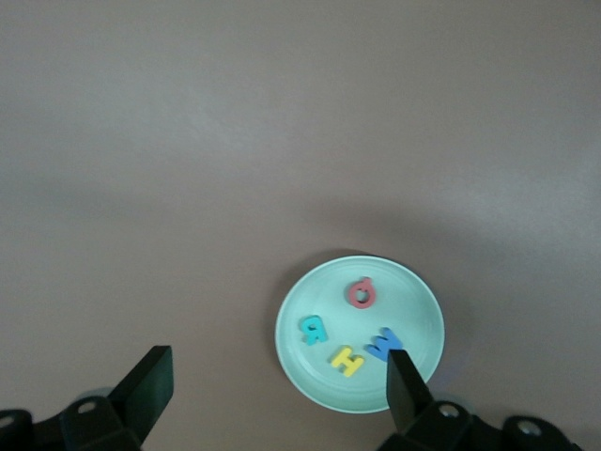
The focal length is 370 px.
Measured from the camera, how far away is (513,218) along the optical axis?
1.420ft

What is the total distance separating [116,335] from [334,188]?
1.104 feet

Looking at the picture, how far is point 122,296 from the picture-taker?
1.503 ft

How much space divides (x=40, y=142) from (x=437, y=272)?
0.50 m

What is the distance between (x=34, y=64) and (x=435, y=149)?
1.547 ft

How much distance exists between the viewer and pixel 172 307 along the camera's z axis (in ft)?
1.51

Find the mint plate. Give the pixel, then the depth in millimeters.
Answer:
(412, 300), 442 millimeters

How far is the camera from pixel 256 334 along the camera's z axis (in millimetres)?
463

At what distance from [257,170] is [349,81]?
14.6 centimetres

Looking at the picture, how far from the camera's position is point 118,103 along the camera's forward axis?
41.9 cm

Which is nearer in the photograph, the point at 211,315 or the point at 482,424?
the point at 482,424

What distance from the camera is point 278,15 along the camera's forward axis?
40.1cm

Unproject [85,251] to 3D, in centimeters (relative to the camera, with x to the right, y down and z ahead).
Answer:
(-27.1, 2.7, 44.9)

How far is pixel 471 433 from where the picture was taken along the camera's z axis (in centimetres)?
9.8

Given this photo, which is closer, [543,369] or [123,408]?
[123,408]

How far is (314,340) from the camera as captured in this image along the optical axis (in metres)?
0.45

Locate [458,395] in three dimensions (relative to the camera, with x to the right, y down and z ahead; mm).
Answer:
(203, 216, 472)

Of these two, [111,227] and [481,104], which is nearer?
[481,104]
